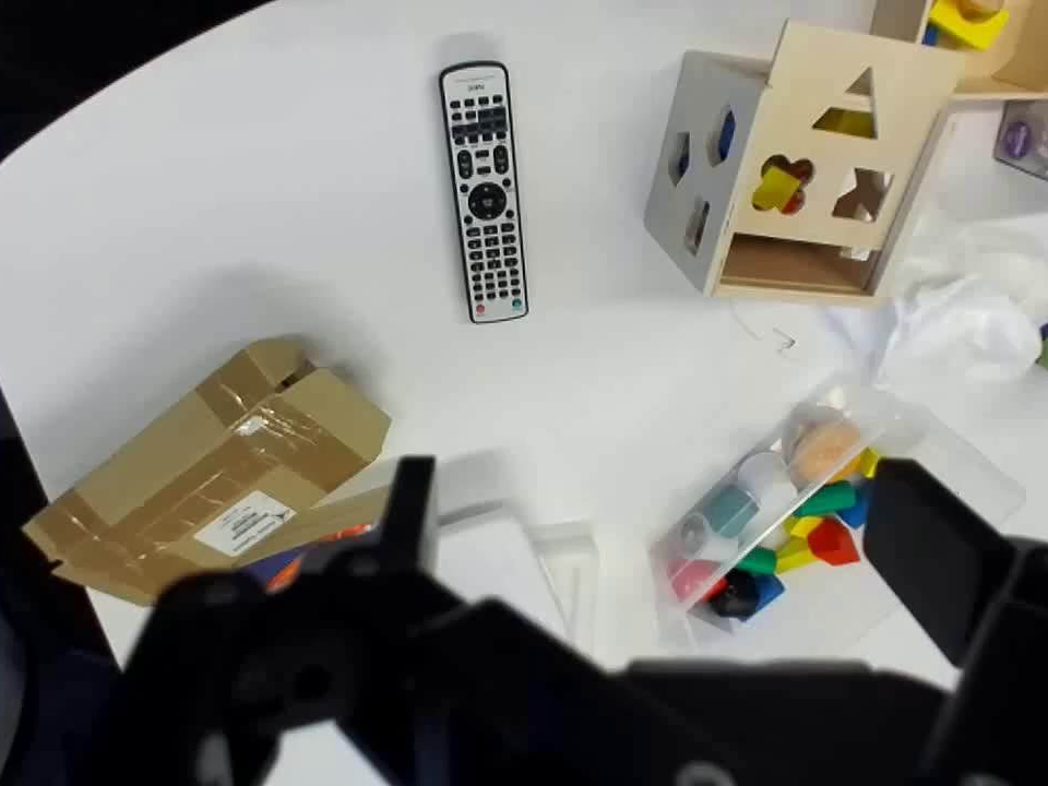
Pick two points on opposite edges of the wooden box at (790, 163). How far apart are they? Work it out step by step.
True span ≈ 18.4 cm
Edge pixels: (666, 132), (917, 195)
Span in pixels = √((917 − 666)² + (195 − 132)²) = 259 px
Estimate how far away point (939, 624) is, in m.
0.134
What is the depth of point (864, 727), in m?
0.086
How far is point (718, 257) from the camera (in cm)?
54.0
